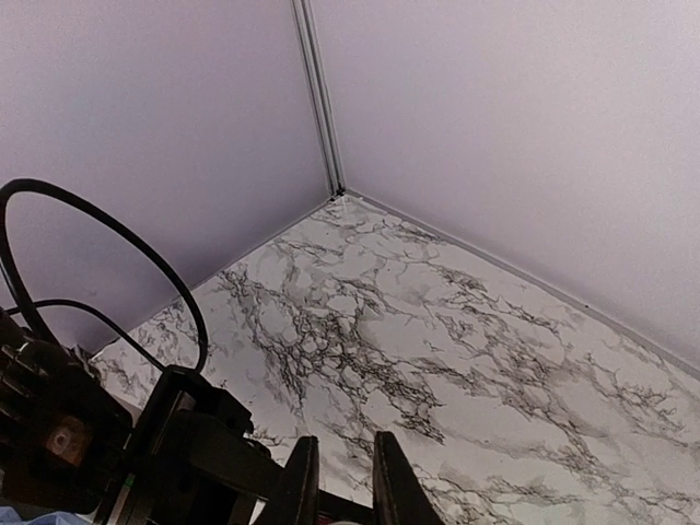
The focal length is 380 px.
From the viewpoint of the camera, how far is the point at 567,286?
57.4cm

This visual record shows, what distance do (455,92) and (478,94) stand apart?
45 millimetres

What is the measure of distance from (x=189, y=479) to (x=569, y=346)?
21.75 inches

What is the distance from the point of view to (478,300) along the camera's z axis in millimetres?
596

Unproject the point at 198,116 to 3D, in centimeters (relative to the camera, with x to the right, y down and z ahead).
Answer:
(-27.6, -27.8, 66.6)

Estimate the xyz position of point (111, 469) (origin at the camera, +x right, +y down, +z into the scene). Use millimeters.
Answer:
(-65, 60, 82)

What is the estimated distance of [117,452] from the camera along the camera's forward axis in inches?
3.37

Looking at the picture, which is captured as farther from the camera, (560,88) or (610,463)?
(560,88)

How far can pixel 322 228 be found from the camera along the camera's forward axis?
2.694 ft

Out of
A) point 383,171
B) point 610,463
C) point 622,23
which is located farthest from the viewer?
point 383,171

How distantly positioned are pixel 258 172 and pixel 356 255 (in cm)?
29.4

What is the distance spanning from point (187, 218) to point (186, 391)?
65.8 cm

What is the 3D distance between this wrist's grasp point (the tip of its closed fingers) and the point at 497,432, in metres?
0.421

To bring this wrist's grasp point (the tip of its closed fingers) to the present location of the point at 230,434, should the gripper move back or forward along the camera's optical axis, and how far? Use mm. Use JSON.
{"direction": "forward", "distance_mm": 29}

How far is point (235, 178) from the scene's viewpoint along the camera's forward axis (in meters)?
0.781

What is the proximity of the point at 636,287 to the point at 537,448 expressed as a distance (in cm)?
29.8

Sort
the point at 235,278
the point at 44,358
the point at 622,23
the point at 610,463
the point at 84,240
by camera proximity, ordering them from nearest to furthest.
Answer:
the point at 44,358 → the point at 622,23 → the point at 610,463 → the point at 84,240 → the point at 235,278

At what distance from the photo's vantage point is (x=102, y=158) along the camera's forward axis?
0.569 meters

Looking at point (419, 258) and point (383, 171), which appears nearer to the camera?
point (419, 258)

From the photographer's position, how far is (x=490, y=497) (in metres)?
0.360

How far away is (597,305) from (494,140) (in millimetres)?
331

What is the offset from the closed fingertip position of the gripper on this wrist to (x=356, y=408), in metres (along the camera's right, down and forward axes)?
(0.021, 0.152, 0.395)

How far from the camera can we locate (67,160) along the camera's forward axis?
20.63 inches

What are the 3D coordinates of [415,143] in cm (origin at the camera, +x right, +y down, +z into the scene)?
(14.6, -22.4, 70.1)

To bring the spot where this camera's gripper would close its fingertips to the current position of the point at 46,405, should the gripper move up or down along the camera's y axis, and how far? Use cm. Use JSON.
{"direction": "up", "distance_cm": 2.2}

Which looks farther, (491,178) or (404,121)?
(404,121)

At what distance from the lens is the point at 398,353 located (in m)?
0.546
